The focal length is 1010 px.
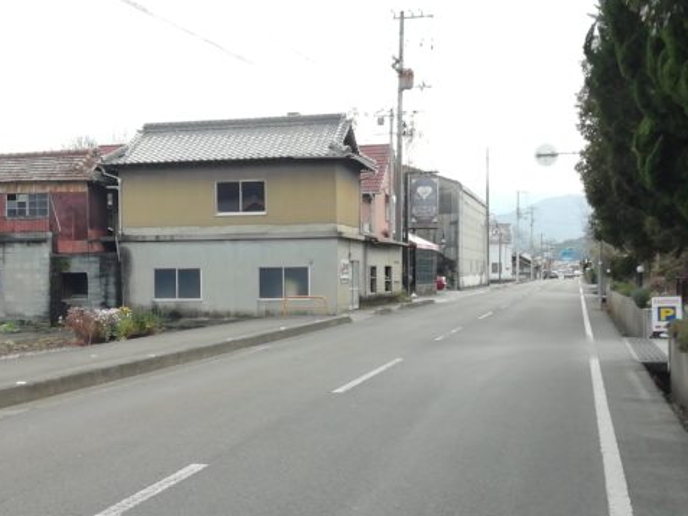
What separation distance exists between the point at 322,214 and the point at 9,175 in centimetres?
1256

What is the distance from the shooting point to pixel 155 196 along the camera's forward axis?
3775 cm

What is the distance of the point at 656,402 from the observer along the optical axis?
1335 cm

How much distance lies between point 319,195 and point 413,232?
4453 cm

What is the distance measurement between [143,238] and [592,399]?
2657cm

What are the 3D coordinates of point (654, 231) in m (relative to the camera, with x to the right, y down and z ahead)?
(5.49, -0.45, 18.68)

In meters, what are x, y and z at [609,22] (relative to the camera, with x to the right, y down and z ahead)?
(3.26, -2.91, 13.10)

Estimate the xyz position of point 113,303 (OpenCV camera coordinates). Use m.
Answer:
(-8.95, 1.76, 38.30)

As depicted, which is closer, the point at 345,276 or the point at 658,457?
the point at 658,457

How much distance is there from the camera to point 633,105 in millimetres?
16837

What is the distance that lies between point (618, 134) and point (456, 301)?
34634mm

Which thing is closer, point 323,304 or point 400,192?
point 323,304

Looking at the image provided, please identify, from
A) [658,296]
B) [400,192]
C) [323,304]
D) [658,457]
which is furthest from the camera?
[400,192]

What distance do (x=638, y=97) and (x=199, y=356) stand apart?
10.1 metres

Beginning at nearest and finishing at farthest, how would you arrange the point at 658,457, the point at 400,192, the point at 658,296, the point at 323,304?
1. the point at 658,457
2. the point at 658,296
3. the point at 323,304
4. the point at 400,192

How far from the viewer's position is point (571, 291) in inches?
2871

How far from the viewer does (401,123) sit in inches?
1756

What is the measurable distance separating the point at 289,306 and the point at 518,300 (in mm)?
19187

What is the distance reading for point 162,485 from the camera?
750 cm

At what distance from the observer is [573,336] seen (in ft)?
84.5

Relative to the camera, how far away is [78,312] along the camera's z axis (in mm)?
25044

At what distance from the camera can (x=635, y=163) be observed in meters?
17.3
